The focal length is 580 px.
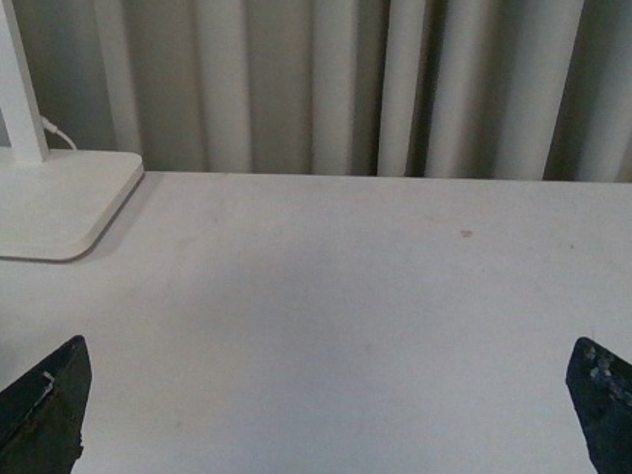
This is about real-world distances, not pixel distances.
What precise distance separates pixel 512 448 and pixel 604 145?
0.339m

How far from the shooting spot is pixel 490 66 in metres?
0.522

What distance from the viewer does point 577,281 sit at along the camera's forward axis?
1.362 feet

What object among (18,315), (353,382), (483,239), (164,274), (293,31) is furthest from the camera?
(293,31)

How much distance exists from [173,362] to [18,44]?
0.311 metres

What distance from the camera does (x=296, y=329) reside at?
36.7 centimetres

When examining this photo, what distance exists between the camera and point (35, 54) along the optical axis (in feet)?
1.800

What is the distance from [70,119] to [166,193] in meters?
0.160

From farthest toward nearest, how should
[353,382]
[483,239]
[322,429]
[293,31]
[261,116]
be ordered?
[261,116], [293,31], [483,239], [353,382], [322,429]

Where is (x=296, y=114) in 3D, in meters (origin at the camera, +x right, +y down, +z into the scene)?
(-0.020, -0.122, 0.578)

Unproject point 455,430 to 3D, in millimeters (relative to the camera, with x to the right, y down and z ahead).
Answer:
(70, 98, 303)

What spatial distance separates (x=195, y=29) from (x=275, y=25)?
76 mm

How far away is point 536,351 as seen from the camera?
354 millimetres

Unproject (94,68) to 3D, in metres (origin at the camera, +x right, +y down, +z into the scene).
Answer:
(-0.220, -0.168, 0.557)

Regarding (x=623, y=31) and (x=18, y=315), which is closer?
(x=18, y=315)

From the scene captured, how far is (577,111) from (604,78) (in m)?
0.040

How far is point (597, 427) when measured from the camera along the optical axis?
0.311 feet

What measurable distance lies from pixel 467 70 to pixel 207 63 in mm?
234

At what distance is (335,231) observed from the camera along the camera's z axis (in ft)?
1.538

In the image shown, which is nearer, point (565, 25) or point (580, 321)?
point (580, 321)

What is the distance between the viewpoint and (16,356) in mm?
340

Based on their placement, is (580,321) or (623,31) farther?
(623,31)

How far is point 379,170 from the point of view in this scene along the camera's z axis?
0.580 m
